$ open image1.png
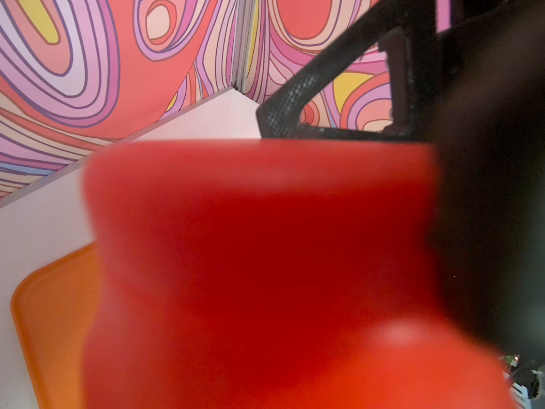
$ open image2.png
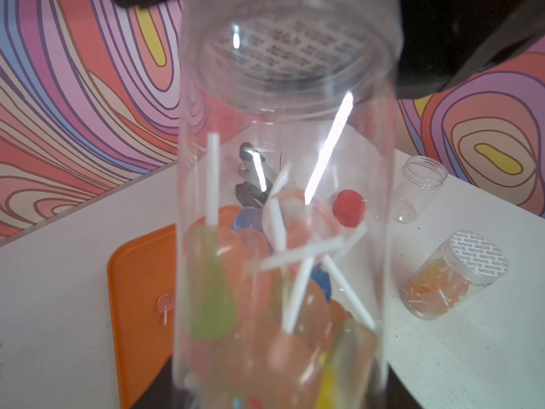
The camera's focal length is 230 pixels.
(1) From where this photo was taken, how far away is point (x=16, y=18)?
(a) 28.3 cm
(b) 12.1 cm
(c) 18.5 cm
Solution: (a)
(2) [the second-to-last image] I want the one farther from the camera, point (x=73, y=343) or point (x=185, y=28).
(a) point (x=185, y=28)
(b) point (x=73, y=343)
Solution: (a)
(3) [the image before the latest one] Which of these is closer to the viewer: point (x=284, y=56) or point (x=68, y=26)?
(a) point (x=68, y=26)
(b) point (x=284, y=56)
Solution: (a)
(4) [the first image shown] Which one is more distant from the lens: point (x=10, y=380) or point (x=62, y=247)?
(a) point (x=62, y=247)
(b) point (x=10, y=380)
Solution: (a)
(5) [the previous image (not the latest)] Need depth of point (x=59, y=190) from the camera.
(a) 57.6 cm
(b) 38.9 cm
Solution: (b)
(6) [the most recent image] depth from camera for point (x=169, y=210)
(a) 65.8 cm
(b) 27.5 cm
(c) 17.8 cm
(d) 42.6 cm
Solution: (d)
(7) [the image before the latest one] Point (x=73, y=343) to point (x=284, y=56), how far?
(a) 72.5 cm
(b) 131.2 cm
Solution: (a)
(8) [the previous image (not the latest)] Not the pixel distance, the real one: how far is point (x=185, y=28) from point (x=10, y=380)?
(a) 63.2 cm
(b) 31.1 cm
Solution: (a)
